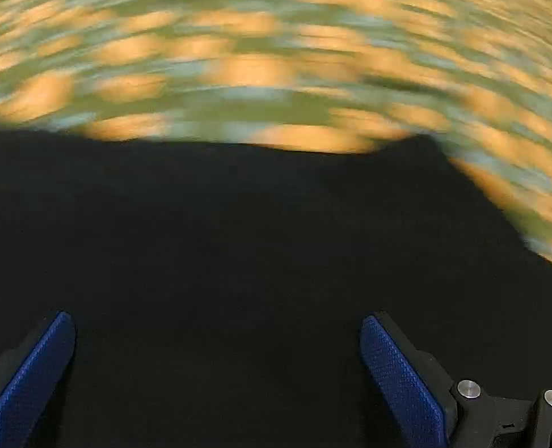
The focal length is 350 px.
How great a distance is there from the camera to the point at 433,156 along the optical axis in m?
0.188

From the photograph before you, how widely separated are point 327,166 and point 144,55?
176 millimetres

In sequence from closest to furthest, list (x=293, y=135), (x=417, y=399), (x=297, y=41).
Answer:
(x=417, y=399) → (x=293, y=135) → (x=297, y=41)

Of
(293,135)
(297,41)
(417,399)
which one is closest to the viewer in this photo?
(417,399)

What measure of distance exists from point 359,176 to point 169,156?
99 mm

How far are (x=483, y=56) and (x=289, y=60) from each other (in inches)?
9.30

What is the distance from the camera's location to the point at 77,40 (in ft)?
0.819

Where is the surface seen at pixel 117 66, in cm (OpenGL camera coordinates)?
(-11.9, 12.3, -23.1)

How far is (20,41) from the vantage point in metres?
0.252

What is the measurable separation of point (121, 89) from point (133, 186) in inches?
3.98

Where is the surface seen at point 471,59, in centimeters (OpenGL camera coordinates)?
(21.2, 16.5, -29.7)

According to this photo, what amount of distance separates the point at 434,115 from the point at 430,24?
0.151 m

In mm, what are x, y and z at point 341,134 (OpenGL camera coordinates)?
(42, 55, -212)

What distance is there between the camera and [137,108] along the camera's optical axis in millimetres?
203

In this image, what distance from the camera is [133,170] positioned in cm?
16.6

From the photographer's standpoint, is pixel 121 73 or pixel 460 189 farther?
pixel 121 73

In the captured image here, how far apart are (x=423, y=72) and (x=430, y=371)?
10.59 inches

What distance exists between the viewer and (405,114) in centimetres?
24.5

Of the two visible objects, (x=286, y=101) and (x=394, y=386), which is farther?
(x=286, y=101)

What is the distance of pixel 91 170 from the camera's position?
0.164 m

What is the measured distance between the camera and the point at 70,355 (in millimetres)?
91

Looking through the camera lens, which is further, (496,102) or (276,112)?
(496,102)

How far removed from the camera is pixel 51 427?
79 millimetres
